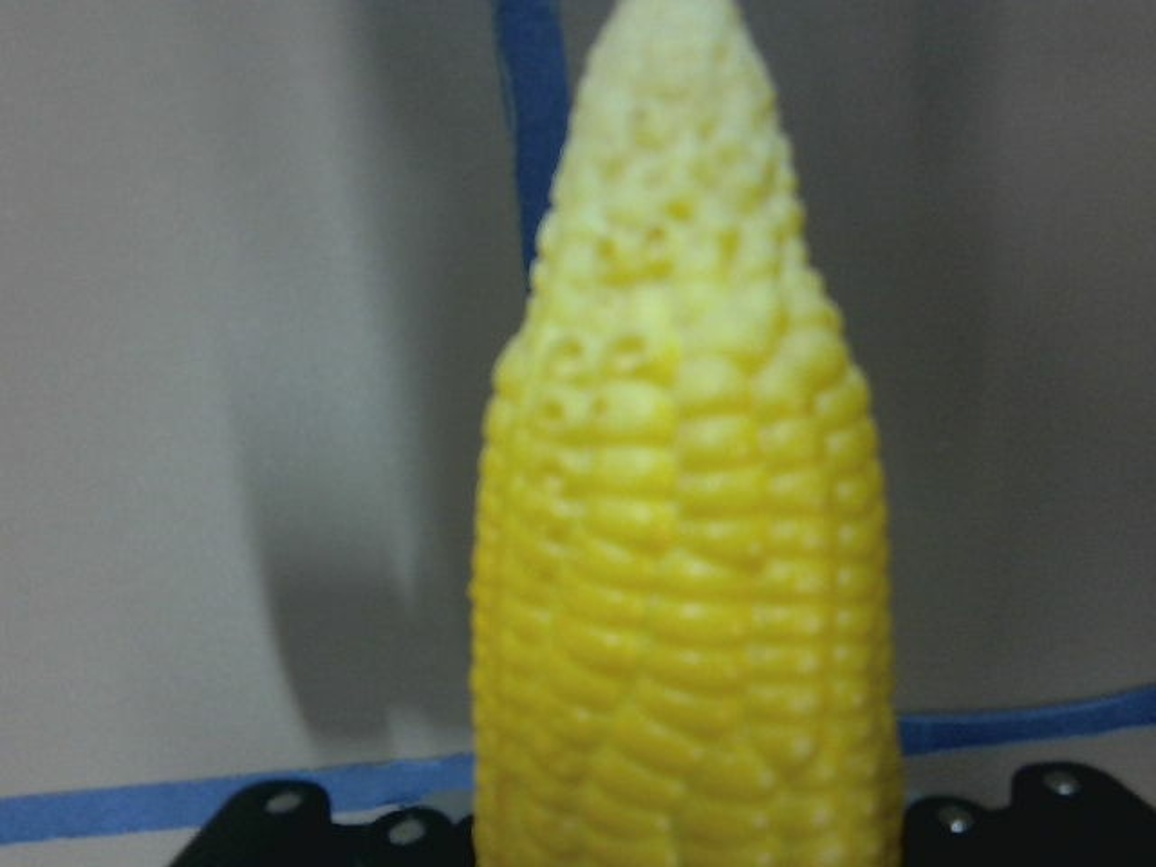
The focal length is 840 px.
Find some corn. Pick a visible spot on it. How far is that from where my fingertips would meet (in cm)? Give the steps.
Where the fingertips would meet: pixel (647, 737), depth ~ 16.0 cm
Corn: pixel (687, 542), depth ~ 8.9 cm
Forward = object depth - fingertip depth = 8.9 - 16.0 = -7.1 cm
Right of the fingertips ~ -0.1 cm
Down from the fingertips ~ -4.6 cm
Distance = sqrt(forward**2 + right**2 + down**2) = sqrt((-7.1)**2 + (-0.1)**2 + (-4.6)**2) = 8.5 cm
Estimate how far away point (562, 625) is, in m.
0.09
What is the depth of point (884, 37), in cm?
12.9
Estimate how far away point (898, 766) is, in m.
0.11
